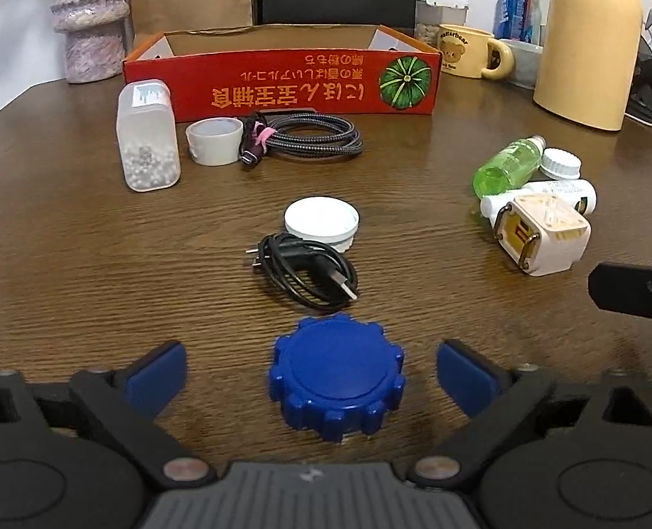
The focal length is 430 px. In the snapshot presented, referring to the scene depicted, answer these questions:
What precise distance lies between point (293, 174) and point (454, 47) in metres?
0.458

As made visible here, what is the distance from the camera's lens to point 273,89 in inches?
15.55

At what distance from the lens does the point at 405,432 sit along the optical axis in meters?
0.155

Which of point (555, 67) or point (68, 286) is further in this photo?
point (555, 67)

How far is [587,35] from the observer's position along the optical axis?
0.408 m

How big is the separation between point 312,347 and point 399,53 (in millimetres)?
343

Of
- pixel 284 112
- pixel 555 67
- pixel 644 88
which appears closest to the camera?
pixel 284 112

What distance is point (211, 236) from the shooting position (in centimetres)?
24.9

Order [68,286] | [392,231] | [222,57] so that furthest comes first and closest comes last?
[222,57] → [392,231] → [68,286]

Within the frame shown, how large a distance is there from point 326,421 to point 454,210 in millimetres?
187

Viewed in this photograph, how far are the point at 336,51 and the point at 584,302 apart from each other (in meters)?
0.315

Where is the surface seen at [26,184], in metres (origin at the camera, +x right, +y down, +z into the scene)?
(-0.255, -0.065, 0.297)

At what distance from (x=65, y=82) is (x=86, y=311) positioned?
23.16 inches

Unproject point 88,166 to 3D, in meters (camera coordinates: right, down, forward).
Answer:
(-0.205, -0.082, 0.322)

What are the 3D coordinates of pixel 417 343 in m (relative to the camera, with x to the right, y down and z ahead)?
(0.042, 0.037, 0.191)

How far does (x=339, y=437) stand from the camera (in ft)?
0.488

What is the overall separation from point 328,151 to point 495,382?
24.6cm

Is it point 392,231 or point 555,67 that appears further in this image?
point 555,67

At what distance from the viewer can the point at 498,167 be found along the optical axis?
27.3 centimetres

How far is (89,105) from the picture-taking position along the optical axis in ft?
1.509

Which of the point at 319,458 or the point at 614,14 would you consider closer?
the point at 319,458

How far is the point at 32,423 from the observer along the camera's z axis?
0.214 ft

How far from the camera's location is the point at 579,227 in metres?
0.215
